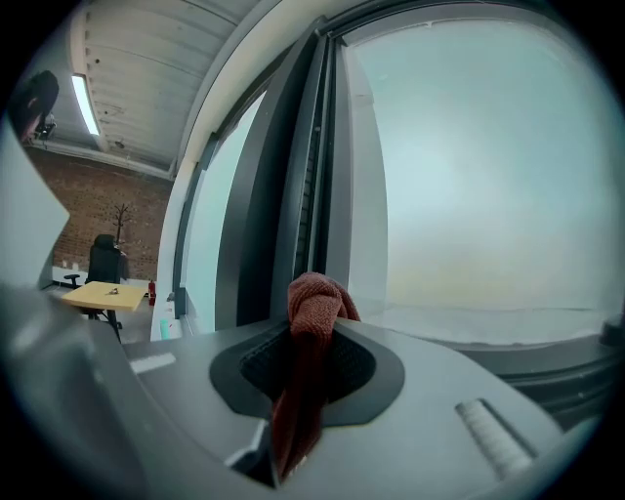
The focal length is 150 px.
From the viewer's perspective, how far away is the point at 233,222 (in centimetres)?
15.3

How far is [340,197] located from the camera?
0.547 ft

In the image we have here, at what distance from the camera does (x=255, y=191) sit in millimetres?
138

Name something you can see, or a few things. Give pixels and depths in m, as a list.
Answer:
- rust-red knitted cloth (315, 307): 0.087 m

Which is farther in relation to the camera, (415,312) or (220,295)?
(220,295)

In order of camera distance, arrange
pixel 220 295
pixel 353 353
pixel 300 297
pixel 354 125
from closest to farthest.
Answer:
1. pixel 353 353
2. pixel 300 297
3. pixel 220 295
4. pixel 354 125

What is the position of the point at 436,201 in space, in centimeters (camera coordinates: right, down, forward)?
(13.1, -4.7, 12.7)

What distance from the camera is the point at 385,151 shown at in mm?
168

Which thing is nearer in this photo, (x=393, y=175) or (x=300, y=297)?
(x=300, y=297)

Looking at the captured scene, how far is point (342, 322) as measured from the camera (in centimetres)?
8.6

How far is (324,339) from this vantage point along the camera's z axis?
0.076 metres

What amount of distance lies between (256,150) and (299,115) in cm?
8.0

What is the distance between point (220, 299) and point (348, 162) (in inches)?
9.61

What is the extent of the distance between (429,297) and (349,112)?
0.993 ft

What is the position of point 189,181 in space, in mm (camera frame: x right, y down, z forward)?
(-2068, -1083, 1938)

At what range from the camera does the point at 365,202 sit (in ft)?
0.590

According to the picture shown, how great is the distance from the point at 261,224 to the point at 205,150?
80.40 inches

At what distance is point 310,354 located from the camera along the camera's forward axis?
0.078m
